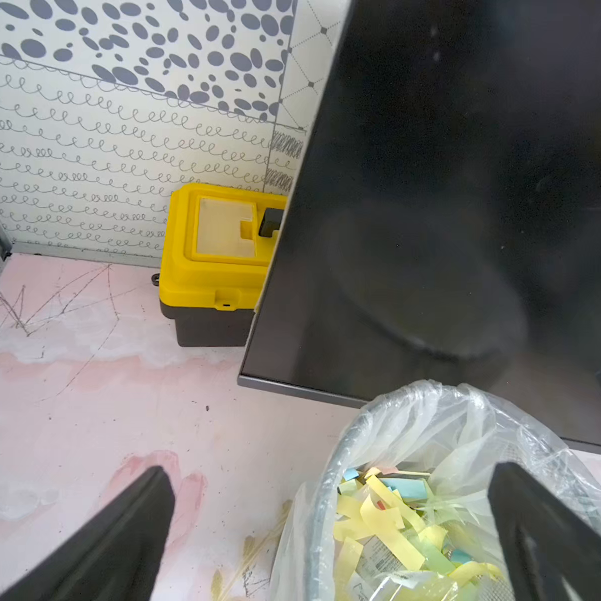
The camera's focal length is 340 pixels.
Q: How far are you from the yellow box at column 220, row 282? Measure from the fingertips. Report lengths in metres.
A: 0.337 metres
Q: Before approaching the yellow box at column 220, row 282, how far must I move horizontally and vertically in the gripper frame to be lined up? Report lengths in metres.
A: 0.133 metres left and 0.082 metres down
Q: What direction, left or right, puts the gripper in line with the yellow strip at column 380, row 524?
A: right
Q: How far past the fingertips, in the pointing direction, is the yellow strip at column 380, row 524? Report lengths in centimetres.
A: 14.1 centimetres
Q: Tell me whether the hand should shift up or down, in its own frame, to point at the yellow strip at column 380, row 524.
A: down
